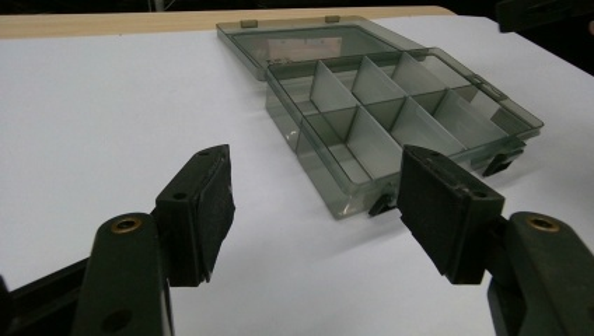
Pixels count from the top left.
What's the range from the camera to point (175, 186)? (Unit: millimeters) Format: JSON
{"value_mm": 78}
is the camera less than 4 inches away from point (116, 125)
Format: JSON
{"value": false}
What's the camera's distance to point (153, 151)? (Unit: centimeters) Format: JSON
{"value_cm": 21.9}
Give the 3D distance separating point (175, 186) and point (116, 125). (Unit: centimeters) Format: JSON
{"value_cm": 19.0}
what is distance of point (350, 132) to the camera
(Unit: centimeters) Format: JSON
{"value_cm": 24.1}
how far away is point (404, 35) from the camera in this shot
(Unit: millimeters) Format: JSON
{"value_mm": 426}
